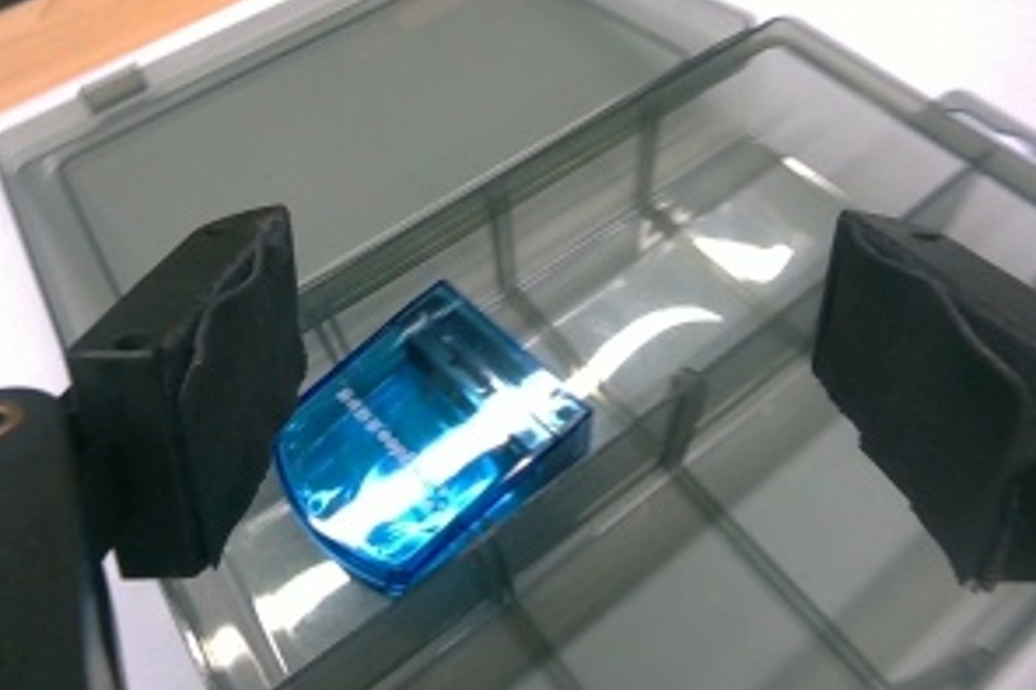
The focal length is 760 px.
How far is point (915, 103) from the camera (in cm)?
18.6
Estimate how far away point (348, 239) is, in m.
0.221
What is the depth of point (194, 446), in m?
0.076
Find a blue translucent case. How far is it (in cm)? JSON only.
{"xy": [439, 457], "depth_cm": 15.9}
